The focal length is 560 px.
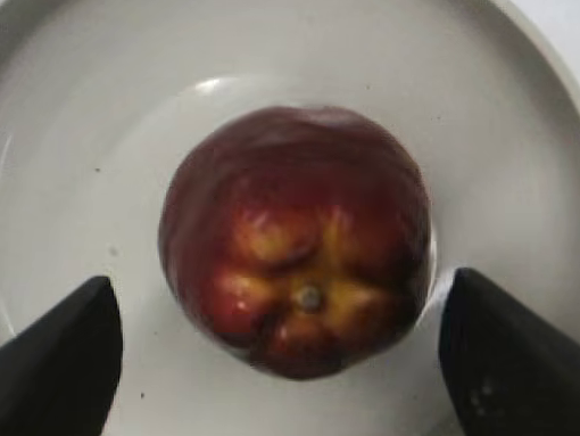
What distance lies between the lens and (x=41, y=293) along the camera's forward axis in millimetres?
183

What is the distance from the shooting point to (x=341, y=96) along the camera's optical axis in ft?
0.53

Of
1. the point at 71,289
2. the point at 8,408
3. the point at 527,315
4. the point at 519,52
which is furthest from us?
the point at 71,289

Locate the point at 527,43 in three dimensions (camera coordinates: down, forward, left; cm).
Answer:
(-4.6, 14.6, -6.2)

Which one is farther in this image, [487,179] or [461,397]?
[487,179]

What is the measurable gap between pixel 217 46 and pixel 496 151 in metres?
0.09

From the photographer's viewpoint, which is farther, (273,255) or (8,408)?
(273,255)

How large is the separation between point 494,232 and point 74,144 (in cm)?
12.9

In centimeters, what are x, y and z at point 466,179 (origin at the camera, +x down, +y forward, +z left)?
(-1.1, 16.4, -5.2)

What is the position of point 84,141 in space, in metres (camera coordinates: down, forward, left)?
(-0.023, 0.169, 0.062)

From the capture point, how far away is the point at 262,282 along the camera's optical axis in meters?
0.11

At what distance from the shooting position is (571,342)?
0.300 ft

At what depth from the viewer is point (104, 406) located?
111mm

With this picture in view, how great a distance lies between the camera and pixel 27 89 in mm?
162

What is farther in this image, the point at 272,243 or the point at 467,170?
the point at 467,170

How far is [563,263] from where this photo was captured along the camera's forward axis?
0.16 meters

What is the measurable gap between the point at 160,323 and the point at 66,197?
5.0 cm

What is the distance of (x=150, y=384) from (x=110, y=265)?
43 millimetres

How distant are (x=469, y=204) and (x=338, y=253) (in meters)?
0.07

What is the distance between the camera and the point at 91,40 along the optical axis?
0.521 ft

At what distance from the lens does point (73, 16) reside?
0.15 metres

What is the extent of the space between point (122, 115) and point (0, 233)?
55 mm

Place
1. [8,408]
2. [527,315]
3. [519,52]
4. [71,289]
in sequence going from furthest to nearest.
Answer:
[71,289]
[519,52]
[527,315]
[8,408]
